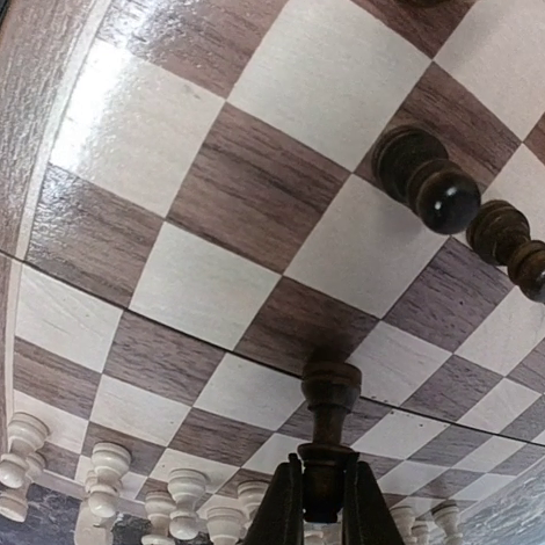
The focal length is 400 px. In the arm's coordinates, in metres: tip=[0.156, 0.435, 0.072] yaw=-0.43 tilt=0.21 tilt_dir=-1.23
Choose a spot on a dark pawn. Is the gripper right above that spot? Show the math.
Dark pawn: pixel (413, 168)
Where the gripper would land: (307, 389)
Offset right in the image ≈ 0.020 m
Offset up in the image ≈ 0.072 m
Image right, in the arm's axes = (cos(yaw), sin(yaw)) = (cos(-0.43), sin(-0.43)) = (0.909, -0.417)
Image up, in the arm's axes = (-sin(yaw), cos(yaw)) = (0.417, 0.909)
Move = offset right × image right + offset up × image up = 0.020 × (0.909, -0.417) + 0.072 × (0.417, 0.909) = (0.048, 0.057) m
Target = tip + move = (0.156, 0.435) + (0.048, 0.057) = (0.204, 0.492) m
Length of the move = √(0.048² + 0.057²) = 0.075 m
Lined up (within 0.02 m)? 0.075 ≥ 0.02, so no
